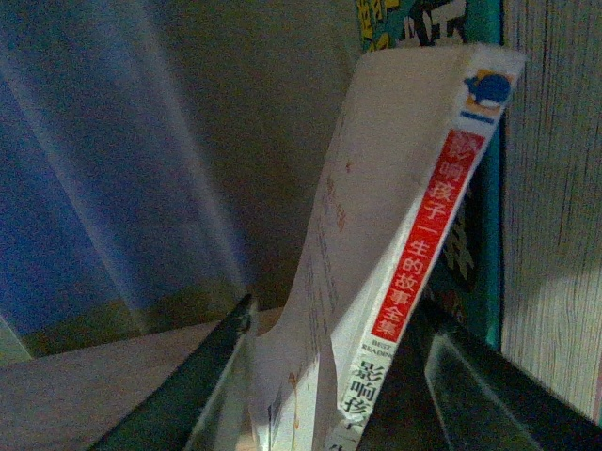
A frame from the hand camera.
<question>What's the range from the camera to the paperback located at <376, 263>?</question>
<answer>Approximately 79 millimetres.</answer>
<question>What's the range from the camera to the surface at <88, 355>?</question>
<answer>Approximately 368 millimetres.</answer>
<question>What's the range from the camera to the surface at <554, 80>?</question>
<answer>Approximately 81 millimetres.</answer>
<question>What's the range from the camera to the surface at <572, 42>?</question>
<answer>Approximately 78 millimetres.</answer>
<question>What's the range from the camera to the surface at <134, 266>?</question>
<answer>Approximately 440 millimetres.</answer>
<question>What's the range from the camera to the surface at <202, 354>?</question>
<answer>Approximately 74 millimetres.</answer>
